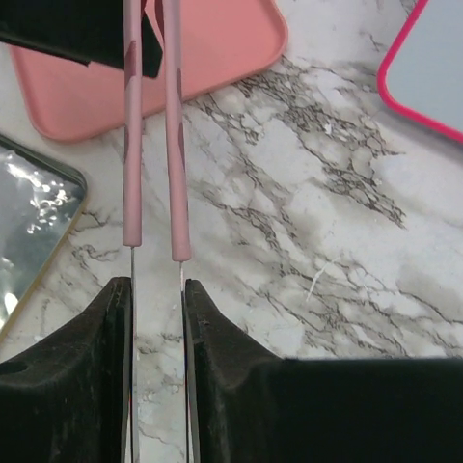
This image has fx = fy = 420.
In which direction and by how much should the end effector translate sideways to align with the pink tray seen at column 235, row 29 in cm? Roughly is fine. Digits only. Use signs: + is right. 6
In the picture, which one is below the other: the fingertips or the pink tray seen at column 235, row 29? the fingertips
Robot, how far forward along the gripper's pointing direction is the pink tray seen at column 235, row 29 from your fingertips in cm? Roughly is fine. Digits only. 28
